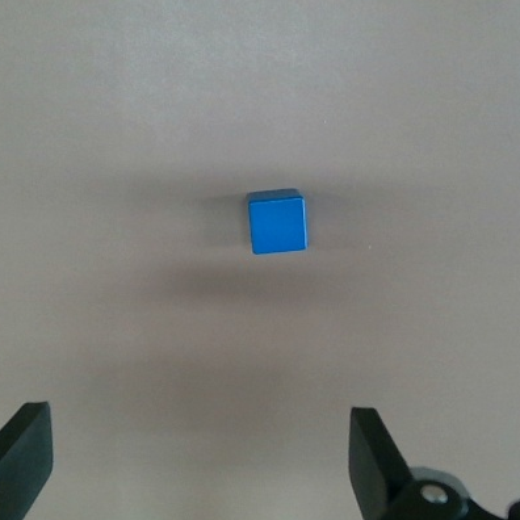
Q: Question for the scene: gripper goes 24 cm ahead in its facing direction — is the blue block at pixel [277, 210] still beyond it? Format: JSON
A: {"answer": true}
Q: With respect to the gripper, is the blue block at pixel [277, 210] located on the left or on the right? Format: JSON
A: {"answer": "right"}
